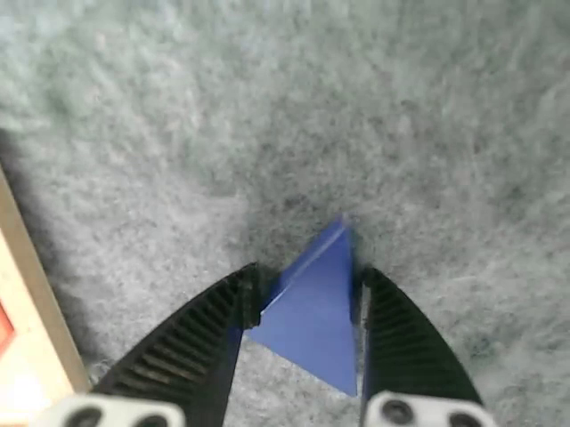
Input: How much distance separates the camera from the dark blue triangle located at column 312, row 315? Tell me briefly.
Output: Roughly 11.7 cm from the viewpoint.
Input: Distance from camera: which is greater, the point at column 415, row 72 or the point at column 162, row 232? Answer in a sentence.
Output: My answer is the point at column 162, row 232.
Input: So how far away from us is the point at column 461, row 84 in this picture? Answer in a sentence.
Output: I'd estimate 8.9 cm.
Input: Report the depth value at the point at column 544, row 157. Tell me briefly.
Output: Looks like 9.5 cm.
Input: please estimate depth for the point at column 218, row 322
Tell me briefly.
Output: Looks like 9.9 cm.
